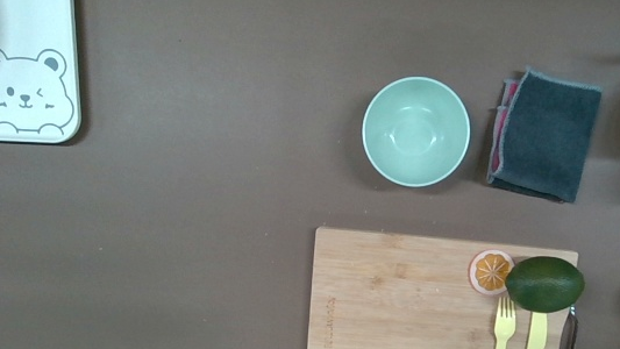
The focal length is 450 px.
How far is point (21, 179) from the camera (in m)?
0.57
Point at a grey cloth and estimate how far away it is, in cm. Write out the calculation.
Pixel: (541, 145)
Endpoints: (528, 193), (557, 79)
Apparent size = sqrt((557 - 528)^2 + (193 - 79)^2) = 118 px
Real size: about 13.8 cm
Depth = focal length * real size / apparent size = 450 * 13.8 / 118 = 52.6 cm
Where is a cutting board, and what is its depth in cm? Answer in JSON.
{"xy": [401, 343], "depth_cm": 58.0}
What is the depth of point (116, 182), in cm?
56.9
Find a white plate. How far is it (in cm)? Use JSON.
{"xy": [40, 91], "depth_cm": 54.9}
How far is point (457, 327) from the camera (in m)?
0.58
